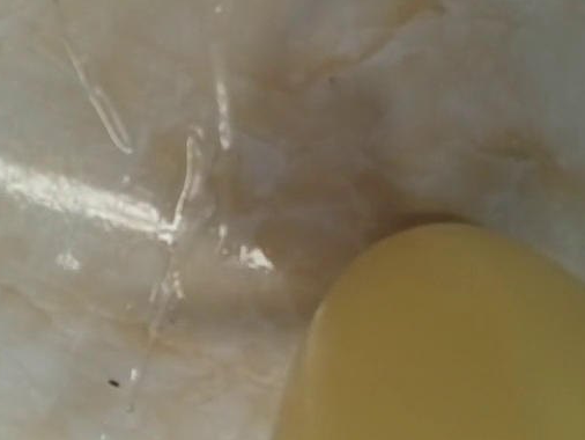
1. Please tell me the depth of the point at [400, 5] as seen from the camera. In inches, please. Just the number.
6
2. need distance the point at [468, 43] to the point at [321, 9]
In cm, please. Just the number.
4
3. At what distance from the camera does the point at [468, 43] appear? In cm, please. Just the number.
15
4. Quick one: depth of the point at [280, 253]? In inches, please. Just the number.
6
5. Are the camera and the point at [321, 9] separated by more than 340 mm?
No
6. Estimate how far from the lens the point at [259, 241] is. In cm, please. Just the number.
16
